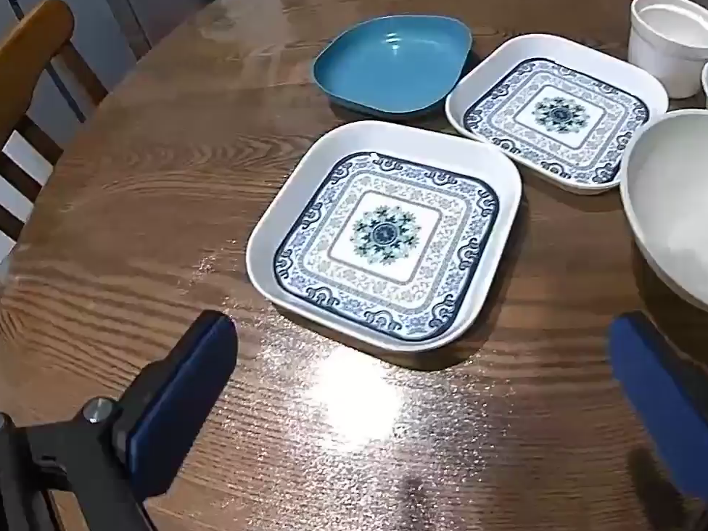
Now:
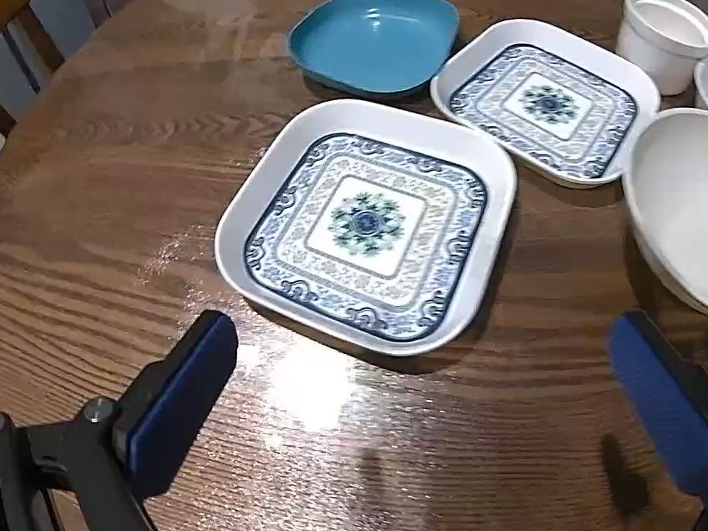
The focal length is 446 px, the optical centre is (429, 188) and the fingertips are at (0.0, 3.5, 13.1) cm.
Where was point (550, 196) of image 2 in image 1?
[560, 203]
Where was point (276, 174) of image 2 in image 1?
[302, 192]
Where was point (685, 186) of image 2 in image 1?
[689, 186]
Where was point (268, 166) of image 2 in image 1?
[295, 185]
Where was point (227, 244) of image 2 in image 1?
[257, 257]
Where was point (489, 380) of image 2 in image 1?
[496, 376]
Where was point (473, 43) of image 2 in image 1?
[486, 61]
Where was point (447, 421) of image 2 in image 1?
[454, 415]
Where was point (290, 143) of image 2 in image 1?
[315, 163]
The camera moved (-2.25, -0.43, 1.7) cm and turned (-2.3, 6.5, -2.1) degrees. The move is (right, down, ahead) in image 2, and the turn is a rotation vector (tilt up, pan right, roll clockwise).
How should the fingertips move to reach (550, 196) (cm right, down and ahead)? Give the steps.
In image 1: (560, 203)
Lens distortion: small
With the camera's turn undone = (560, 203) rotated by (2.3, -6.5, 2.1) degrees = (506, 189)
Parallax in x = 506 - 550 = -44 px
Pixels from centre = 506 - 429 = 77 px
Depth = (focal length * move right - pixels from centre * move ahead) / parallax = (446 * (-2.25) - 77 * 1.7) / (-44) = (-1003.5 - 130.9) / (-44) = -1134.4 / (-44) = 25.8 cm
Right of the camera: about 7.2 cm
Down from the camera: about 0.5 cm
From the fingertips = (right, down, depth) - fingertips = (7.2, 0.5, 25.8) - (0.0, 3.5, 13.1) = (7.2, -3.0, 12.7) cm
Would the fingertips close on that exact spot? no
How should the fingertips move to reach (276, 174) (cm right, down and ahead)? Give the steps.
In image 1: (302, 192)
Lens distortion: too large to triangulate
Depth: about 25.9 cm
Right of the camera: about -9.3 cm
Down from the camera: about -0.8 cm
From the fingertips = (right, down, depth) - fingertips = (-9.3, -0.8, 25.9) - (0.0, 3.5, 13.1) = (-9.3, -4.3, 12.8) cm
Would the fingertips close on that exact spot? no
